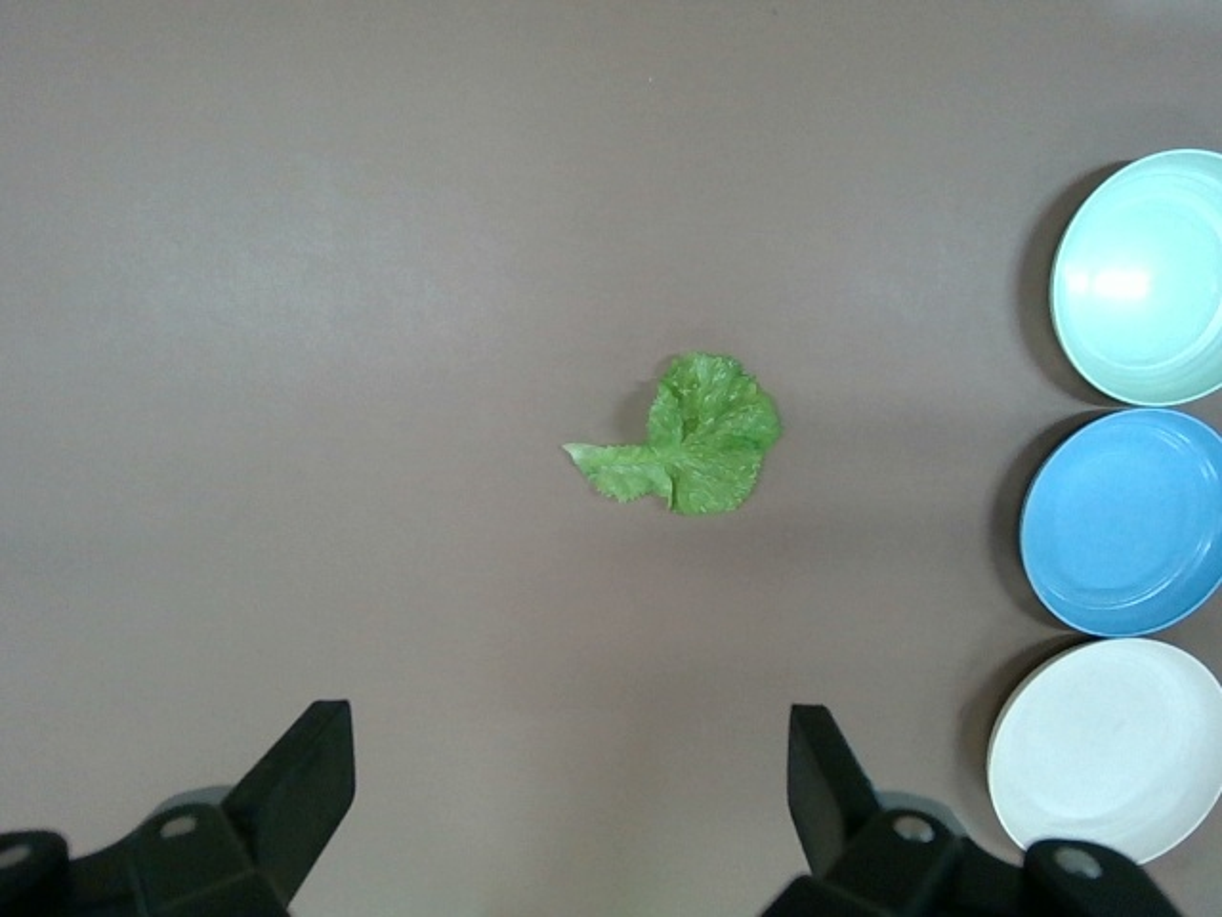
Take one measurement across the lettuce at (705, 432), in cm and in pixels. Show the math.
Physical size ~ 14.5 cm
Opposite edges: (619, 501), (761, 388)
Apparent size = sqrt((761 - 619)**2 + (501 - 388)**2) = 181 px
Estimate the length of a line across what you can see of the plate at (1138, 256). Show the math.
Physical size ~ 18.9 cm
Opposite edges: (1136, 163), (1136, 404)
Apparent size = 404 - 163 = 241 px
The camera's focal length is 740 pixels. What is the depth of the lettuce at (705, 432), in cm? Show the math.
Distance = focal length * physical size / apparent size = 740 * 14.5 / 181 = 59.3 cm
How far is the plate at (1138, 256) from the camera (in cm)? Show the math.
Distance = focal length * physical size / apparent size = 740 * 18.9 / 241 = 58.0 cm
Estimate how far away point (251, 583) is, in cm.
59.4
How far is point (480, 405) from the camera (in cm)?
58.4
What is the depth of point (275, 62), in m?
0.533
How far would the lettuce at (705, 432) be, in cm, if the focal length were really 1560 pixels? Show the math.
Distance = focal length * physical size / apparent size = 1560 * 14.5 / 181 = 125.0 cm
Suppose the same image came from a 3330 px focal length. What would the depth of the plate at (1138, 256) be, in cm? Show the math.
Distance = focal length * physical size / apparent size = 3330 * 18.9 / 241 = 261.1 cm
